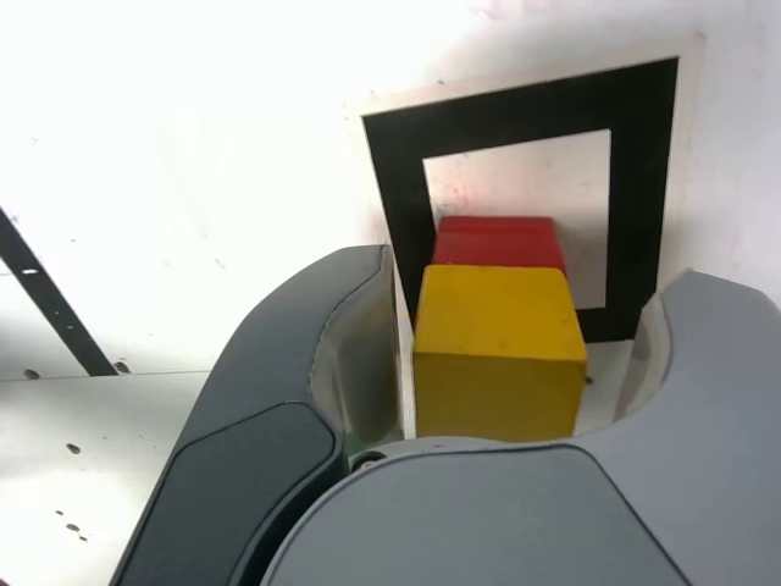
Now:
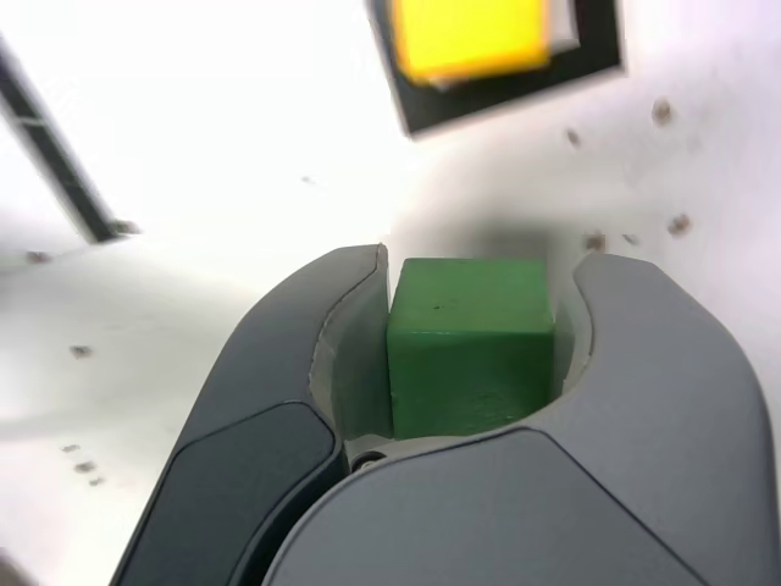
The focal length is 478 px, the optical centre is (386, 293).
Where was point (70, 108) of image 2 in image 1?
[72, 268]
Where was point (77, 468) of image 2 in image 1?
[70, 526]
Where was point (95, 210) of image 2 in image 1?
[95, 351]
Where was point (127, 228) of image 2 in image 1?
[126, 369]
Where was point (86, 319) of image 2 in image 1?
[81, 427]
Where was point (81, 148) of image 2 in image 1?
[82, 301]
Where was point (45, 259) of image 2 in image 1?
[42, 377]
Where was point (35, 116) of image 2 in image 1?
[36, 269]
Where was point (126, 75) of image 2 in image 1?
[131, 252]
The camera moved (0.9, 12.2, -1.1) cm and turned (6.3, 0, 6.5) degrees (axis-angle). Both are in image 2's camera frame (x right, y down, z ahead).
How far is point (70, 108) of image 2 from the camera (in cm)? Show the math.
In image 1: (72, 268)
Lens distortion: small
Without the rotation = (72, 268) rotated by (-6.3, 0, -6.5) degrees = (73, 356)
Disparity in y = 356 - 108 = 248 px
Pixels from centre = 356 - 293 = 63 px
Depth = (focal length × move down - pixels from centre × move ahead) / disparity = (478 × 12.2 - 63 × (-1.1)) / 248 = (5831.6 - (-69.3)) / 248 = 5900.9 / 248 = 23.8 cm
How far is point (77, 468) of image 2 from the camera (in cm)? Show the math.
In image 1: (70, 526)
Lens distortion: small
Without the rotation = (70, 526) rotated by (-6.3, 0, -6.5) degrees = (82, 633)
Disparity in y = 633 - 468 = 165 px
Pixels from centre = 633 - 293 = 340 px
Depth = (focal length × move down - pixels from centre × move ahead) / disparity = (478 × 12.2 - 340 × (-1.1)) / 165 = (5831.6 - (-374)) / 165 = 6205.6 / 165 = 37.6 cm
